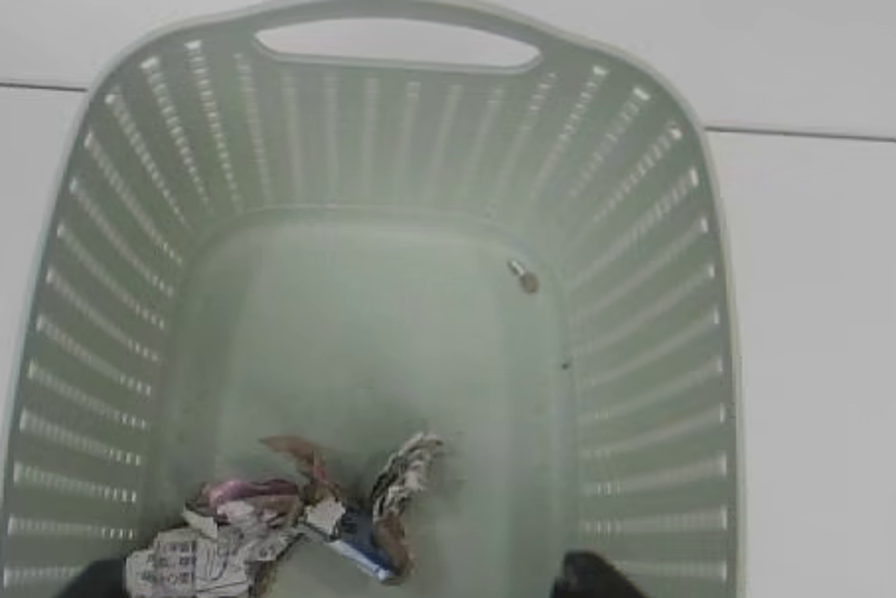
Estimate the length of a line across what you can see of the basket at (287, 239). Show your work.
Real size ≈ 15.9 cm
Opposite edges: (6, 443), (735, 443)
Size in the image = 735 - 6 = 729 px
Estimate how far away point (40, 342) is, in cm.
22.0
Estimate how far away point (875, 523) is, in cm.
29.8
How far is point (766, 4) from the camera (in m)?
0.332
